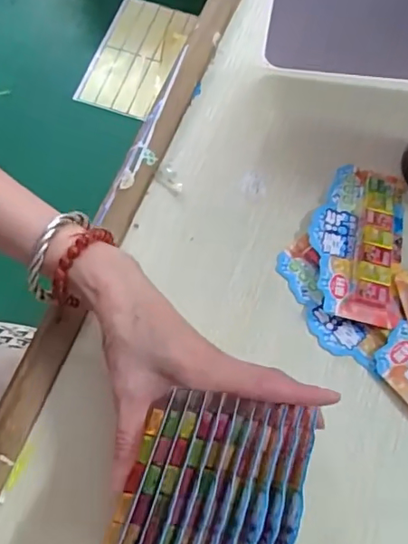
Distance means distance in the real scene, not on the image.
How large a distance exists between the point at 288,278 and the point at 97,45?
111.9cm

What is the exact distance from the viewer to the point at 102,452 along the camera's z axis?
14.94 inches

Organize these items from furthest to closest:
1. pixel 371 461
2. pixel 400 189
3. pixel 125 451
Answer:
pixel 400 189 → pixel 371 461 → pixel 125 451

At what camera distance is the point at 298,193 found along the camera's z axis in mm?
440

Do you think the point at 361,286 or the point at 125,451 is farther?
the point at 361,286

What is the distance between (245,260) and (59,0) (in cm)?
123.9

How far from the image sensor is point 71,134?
4.239 ft

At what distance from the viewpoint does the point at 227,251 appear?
0.425 m

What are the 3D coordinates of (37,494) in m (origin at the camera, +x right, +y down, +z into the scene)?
(-0.113, 0.153, 0.361)

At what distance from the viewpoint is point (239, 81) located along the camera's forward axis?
1.579ft

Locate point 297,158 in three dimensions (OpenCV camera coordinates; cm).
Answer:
(8.4, -10.1, 45.4)

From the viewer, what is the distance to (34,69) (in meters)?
1.303

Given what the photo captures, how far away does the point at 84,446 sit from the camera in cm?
37.8

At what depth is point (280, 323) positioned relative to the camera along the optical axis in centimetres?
40.2

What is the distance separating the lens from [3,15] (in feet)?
4.554

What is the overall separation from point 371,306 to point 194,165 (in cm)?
19.1

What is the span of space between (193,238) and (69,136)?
0.970 meters

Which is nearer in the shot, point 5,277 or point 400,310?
point 400,310

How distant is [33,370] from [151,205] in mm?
158

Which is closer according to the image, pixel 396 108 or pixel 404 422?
pixel 404 422

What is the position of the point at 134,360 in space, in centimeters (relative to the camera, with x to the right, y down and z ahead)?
(-4.1, 5.3, 31.1)

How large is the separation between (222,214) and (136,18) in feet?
3.440

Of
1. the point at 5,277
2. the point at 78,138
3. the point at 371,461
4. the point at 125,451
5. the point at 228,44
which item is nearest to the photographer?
the point at 125,451
